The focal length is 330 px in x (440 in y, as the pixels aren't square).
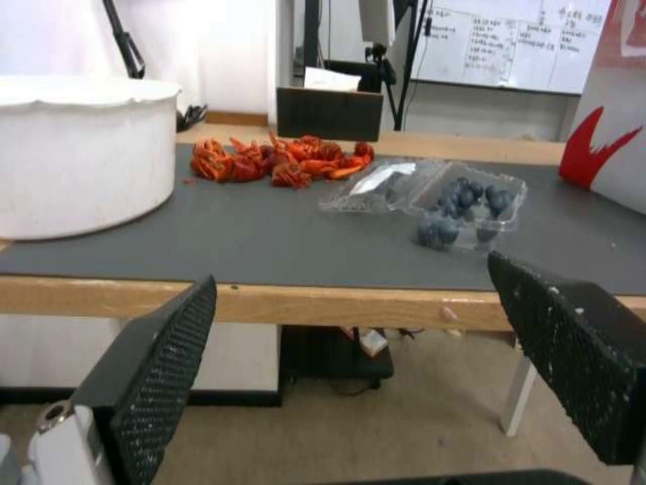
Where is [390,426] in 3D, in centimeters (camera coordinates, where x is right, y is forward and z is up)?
(23.2, 112.4, -46.2)

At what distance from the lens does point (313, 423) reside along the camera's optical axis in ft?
3.65

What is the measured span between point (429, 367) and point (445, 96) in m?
2.13

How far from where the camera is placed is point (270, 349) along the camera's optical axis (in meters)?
1.07

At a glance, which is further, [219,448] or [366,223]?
[219,448]

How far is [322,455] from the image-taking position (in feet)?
3.37

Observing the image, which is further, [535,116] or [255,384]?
[535,116]

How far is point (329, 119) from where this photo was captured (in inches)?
27.66

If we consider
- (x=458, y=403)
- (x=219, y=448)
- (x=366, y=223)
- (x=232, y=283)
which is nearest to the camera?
(x=232, y=283)

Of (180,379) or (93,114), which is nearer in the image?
(180,379)

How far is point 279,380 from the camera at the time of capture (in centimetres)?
113.4

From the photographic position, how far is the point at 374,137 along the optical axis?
2.397ft

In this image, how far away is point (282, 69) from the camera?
0.87 meters

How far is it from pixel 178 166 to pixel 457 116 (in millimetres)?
2944

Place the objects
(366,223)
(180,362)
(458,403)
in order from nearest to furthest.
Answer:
(180,362)
(366,223)
(458,403)

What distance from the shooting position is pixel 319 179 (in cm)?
47.3

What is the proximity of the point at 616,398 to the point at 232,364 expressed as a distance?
1.11 metres

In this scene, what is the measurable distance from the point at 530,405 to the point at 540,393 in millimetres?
93

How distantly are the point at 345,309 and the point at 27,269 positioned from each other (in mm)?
243

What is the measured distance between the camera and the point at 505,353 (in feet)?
4.81

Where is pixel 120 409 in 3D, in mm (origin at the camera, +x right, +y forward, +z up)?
(-41, 67, -25)

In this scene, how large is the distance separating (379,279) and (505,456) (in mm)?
1090

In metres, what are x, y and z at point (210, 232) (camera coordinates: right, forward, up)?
(-0.109, 0.317, 0.011)
